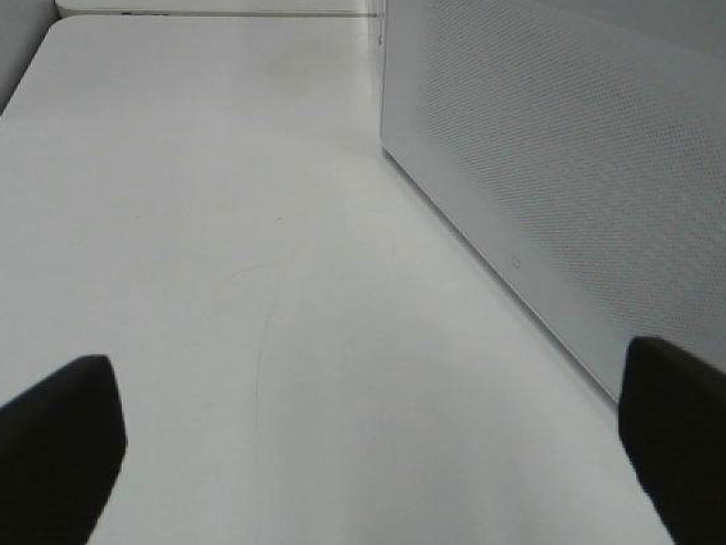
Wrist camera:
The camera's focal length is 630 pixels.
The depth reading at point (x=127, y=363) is 41.7 centimetres.
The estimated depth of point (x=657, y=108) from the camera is 27.8 centimetres.
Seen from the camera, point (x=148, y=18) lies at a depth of 69.2 centimetres.
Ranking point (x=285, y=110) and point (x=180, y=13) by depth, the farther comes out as point (x=180, y=13).
